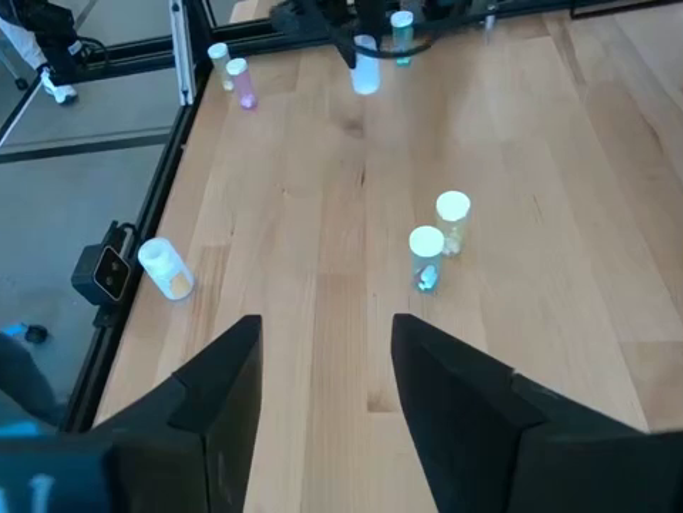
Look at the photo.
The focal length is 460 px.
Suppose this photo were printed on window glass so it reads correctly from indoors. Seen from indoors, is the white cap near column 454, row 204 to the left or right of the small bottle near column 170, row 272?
Right.
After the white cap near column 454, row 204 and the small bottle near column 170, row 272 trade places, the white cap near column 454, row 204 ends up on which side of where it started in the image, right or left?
Left.
